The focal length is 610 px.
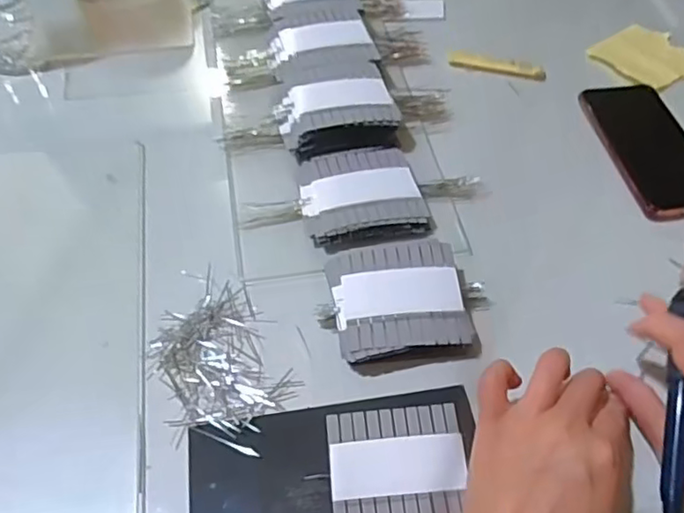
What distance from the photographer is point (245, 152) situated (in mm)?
520

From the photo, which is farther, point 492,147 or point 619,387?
point 492,147

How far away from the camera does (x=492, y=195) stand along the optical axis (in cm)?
49.6

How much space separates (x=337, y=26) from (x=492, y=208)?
0.234 meters

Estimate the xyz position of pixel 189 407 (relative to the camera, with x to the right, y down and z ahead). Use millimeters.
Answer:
(-92, 94, 374)

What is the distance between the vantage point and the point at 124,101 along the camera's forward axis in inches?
22.57

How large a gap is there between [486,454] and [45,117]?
0.463m

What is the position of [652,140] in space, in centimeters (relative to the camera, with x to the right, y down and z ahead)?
(27.1, -9.9, 52.6)

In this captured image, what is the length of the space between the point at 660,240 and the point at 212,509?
364 mm

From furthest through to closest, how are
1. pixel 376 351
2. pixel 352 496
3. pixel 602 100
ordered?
pixel 602 100 → pixel 376 351 → pixel 352 496

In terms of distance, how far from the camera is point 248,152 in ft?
1.706

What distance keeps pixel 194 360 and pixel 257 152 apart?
0.195 meters

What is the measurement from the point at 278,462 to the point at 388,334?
0.337 feet

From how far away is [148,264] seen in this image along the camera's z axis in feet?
1.479

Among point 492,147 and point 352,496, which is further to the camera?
point 492,147

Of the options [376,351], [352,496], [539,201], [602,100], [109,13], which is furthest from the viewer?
[109,13]

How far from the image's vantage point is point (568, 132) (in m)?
0.537

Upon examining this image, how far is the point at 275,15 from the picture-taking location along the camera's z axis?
60.3 centimetres

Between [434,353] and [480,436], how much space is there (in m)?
0.078

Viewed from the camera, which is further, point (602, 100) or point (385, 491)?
point (602, 100)

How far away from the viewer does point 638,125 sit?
0.539 m

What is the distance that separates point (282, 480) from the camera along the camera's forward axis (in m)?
0.343

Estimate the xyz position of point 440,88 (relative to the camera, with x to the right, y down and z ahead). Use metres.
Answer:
(0.092, -0.150, 0.577)
